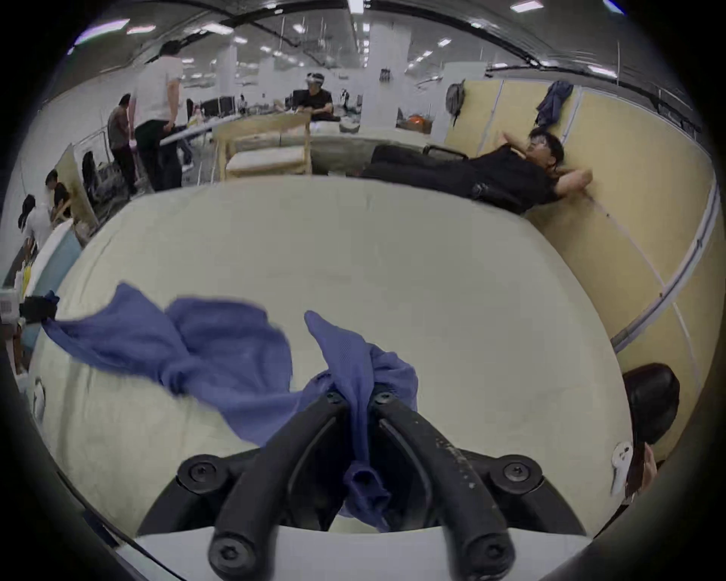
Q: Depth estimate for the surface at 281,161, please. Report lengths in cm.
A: 99.7
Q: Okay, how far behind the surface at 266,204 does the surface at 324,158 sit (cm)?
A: 92.1
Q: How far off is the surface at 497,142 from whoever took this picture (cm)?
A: 94.8
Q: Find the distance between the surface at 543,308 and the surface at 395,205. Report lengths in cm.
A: 49.9
